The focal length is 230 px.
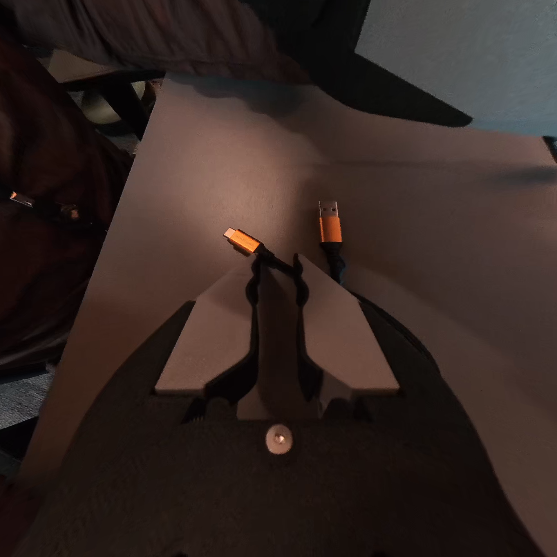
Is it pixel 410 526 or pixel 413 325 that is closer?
pixel 410 526

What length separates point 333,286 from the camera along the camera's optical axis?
10.4cm

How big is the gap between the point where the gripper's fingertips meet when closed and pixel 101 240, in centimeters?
24.1

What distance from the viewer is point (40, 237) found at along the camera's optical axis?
231 mm

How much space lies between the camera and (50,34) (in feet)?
0.721

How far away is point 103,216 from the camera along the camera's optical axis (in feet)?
0.903

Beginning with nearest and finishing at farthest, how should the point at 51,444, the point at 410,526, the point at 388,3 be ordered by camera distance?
the point at 410,526
the point at 388,3
the point at 51,444

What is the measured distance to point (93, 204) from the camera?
270 mm

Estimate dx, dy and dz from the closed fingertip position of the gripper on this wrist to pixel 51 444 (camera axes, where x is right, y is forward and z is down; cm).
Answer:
(-15.4, 0.6, 12.7)

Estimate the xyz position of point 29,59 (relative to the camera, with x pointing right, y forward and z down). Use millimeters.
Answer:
(-255, 239, -224)

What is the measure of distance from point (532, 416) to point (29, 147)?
1.424 feet

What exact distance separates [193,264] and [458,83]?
0.158m

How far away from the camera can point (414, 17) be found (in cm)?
5.9

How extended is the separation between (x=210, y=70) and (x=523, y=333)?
0.281 meters

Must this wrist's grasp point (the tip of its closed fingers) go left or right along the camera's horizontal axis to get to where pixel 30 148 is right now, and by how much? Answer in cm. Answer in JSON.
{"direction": "left", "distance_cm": 24.1}

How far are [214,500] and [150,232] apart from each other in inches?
7.05

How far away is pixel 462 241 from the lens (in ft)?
0.464

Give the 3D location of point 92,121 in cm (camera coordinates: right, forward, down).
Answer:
(-92.1, 115.5, -77.6)

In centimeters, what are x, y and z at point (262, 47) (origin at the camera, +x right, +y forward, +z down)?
(-1.0, 15.6, -15.4)

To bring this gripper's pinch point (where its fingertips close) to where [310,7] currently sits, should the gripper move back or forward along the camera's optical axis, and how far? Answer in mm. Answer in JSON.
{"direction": "back", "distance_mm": 84}

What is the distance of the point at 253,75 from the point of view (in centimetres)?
18.3

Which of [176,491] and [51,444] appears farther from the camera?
[51,444]

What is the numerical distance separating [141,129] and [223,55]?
0.362 meters

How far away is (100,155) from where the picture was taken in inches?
11.22

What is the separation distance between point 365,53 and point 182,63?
7.80 inches

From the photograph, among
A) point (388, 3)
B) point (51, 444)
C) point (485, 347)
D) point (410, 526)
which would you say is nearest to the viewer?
point (410, 526)

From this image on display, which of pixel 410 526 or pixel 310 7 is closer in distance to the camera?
pixel 410 526
